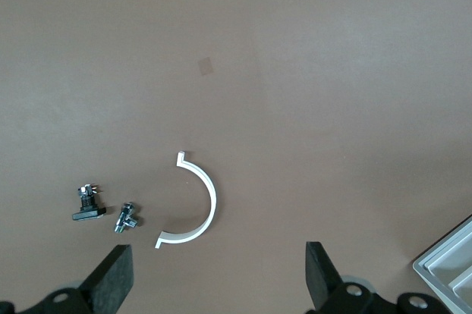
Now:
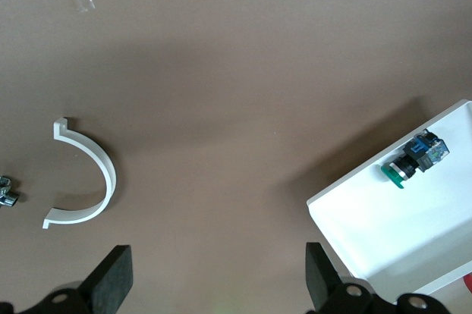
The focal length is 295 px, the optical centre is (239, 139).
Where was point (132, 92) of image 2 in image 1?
[235, 130]
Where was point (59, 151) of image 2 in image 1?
[176, 178]
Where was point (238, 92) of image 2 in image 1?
[314, 126]
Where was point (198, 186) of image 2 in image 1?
[283, 208]
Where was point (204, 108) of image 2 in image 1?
[289, 140]
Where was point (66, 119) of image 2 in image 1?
[184, 152]
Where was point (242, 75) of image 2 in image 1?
[317, 113]
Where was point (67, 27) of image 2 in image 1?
[194, 86]
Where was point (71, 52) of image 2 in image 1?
[195, 102]
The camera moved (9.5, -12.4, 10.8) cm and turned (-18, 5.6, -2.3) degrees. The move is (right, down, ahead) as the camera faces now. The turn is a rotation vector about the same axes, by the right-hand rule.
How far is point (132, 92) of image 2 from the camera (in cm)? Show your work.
Same point in image 1: (235, 130)
Lens distortion: small
With the camera's turn undone = (235, 130) rotated by (18, -5.6, 2.3) degrees = (207, 32)
Shift in x = 207 - 132 = 75 px
Pixels from centre = 207 - 239 = -32 px
Depth = (focal length * move right - pixels from centre * move ahead) / shift = (295 * 9.5 - (-32) * 10.8) / 75 = (2802.5 - (-345.6)) / 75 = 3148.1 / 75 = 42.0 cm
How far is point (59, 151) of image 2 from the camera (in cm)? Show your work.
Same point in image 1: (176, 178)
Lens distortion: small
With the camera's turn undone = (176, 178) rotated by (18, -5.6, 2.3) degrees = (144, 81)
Shift in x = 144 - 59 = 85 px
Pixels from centre = 144 - 239 = -95 px
Depth = (focal length * move right - pixels from centre * move ahead) / shift = (295 * 9.5 - (-95) * 10.8) / 85 = (2802.5 - (-1026)) / 85 = 3828.5 / 85 = 45.0 cm
